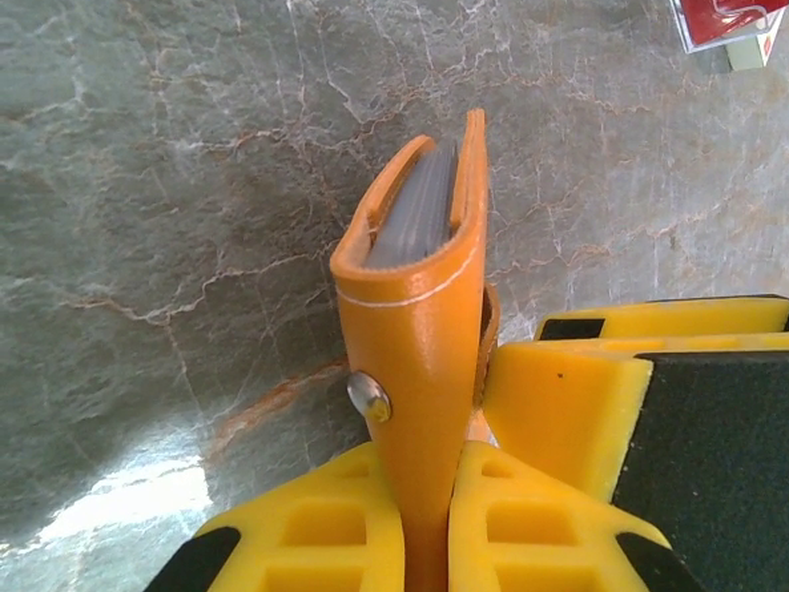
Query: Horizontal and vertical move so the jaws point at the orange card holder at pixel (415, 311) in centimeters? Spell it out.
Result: left zero centimetres and up four centimetres
